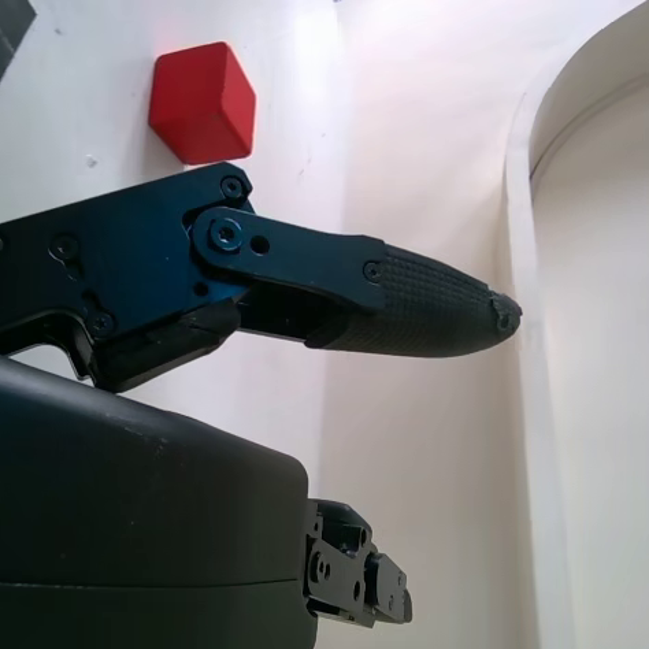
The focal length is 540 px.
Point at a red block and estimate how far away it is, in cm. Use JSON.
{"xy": [201, 112], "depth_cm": 29.0}
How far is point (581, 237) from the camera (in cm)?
75.7
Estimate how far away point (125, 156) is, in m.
0.283
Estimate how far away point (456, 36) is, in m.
0.931
